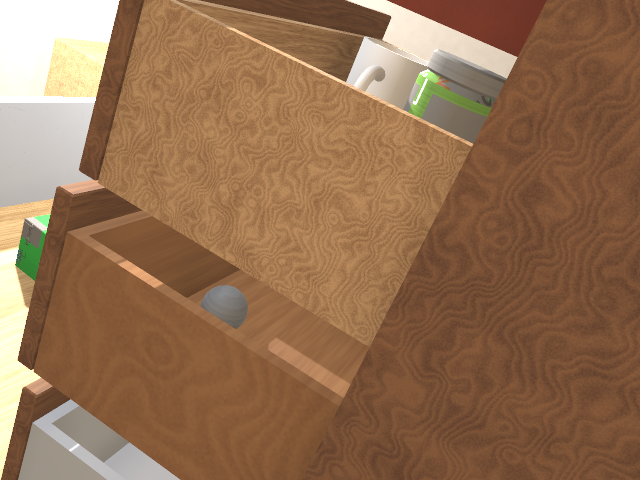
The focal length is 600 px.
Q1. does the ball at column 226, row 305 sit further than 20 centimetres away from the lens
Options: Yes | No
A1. Yes

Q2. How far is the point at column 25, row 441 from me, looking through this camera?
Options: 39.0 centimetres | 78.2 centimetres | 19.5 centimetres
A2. 39.0 centimetres

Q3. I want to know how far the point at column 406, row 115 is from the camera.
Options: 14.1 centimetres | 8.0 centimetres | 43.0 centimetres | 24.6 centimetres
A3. 24.6 centimetres

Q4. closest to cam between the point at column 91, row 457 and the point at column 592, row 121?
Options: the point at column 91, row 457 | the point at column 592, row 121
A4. the point at column 592, row 121

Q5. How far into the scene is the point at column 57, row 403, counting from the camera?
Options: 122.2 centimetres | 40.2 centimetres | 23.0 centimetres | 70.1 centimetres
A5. 40.2 centimetres

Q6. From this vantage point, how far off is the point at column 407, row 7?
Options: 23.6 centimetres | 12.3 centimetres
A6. 23.6 centimetres

